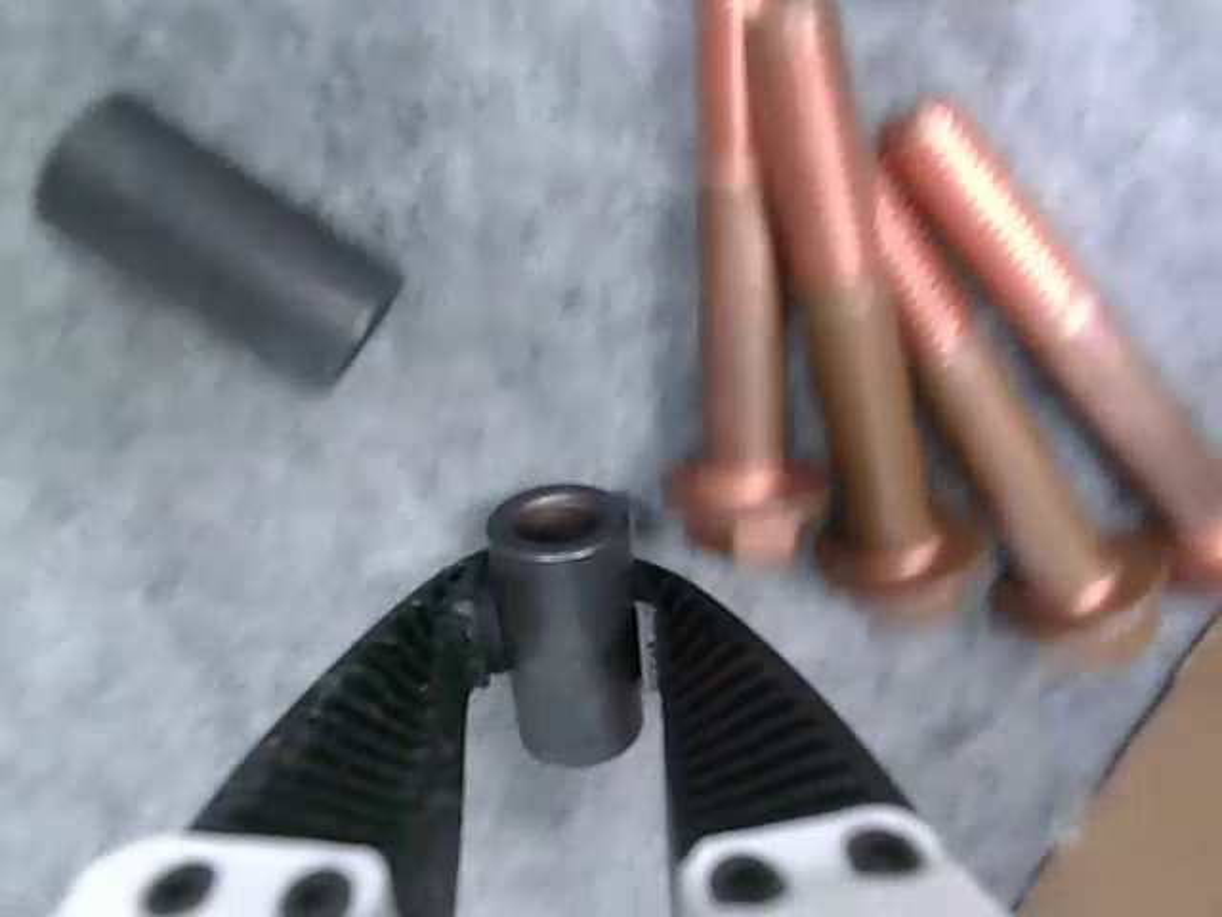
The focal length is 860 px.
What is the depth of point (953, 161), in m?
0.099
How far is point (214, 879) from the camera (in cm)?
7.3
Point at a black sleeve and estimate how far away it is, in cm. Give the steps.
Pixel: (566, 660)
Endpoints: (554, 485), (576, 767)
Span in the image = √((576 - 554)² + (767 - 485)²) = 283 px
Real span ≈ 4.0 cm
Distance = focal length · real span / span in the image = 860 · 4.0 / 283 = 12.2 cm
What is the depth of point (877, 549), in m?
0.114
